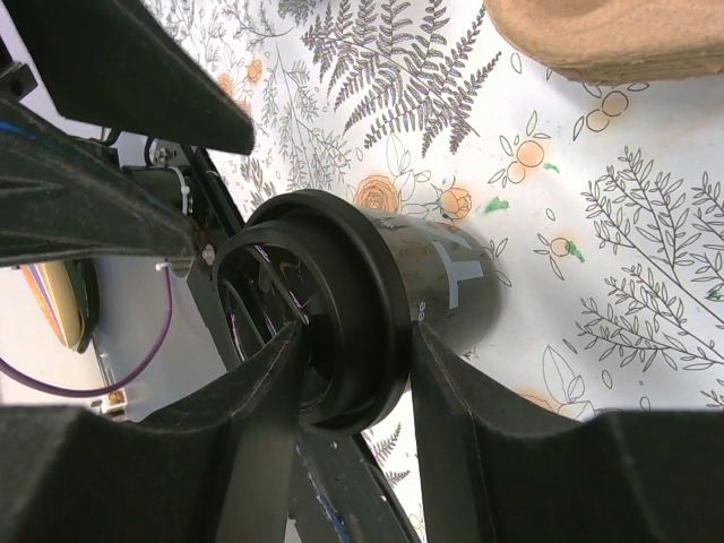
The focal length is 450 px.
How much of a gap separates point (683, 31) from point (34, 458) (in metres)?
0.137

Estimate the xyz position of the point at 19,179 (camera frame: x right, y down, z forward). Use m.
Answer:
(-0.087, -0.025, 0.112)

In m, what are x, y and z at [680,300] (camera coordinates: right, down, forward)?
(0.116, 0.009, 0.160)

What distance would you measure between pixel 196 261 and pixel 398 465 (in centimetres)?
29.8

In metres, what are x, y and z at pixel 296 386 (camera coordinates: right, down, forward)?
(-0.017, 0.029, 0.118)

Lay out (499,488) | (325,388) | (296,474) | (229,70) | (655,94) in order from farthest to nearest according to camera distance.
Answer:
(229,70) → (296,474) → (655,94) → (325,388) → (499,488)

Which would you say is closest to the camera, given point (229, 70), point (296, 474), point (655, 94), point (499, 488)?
point (499, 488)

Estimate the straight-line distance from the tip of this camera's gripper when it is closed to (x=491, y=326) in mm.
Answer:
94

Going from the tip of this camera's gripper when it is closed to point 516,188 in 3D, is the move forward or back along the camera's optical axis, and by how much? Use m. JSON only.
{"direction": "forward", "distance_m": 0.053}

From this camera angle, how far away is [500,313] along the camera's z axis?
21.3 centimetres

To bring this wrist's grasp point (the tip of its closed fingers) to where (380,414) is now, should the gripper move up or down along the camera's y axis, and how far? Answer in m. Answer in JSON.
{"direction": "down", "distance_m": 0.025}

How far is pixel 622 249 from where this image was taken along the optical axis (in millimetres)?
172

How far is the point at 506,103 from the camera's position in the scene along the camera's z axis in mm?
202

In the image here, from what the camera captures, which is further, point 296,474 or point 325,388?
point 296,474

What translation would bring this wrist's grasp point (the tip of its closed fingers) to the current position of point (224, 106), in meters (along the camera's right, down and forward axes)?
(-0.045, -0.077, 0.001)

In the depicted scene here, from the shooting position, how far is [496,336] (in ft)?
0.708

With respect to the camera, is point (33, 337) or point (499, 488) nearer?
point (499, 488)

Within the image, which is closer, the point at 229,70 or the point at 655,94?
the point at 655,94

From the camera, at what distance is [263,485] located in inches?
3.16

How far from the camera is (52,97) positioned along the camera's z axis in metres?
0.155

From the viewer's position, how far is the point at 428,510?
0.343 ft

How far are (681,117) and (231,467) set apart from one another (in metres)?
0.181

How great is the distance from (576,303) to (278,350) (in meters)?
0.133

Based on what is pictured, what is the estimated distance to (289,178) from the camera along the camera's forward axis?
330mm

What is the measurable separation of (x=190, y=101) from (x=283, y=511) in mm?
129

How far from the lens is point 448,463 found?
7.8 cm

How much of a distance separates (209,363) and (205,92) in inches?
14.30
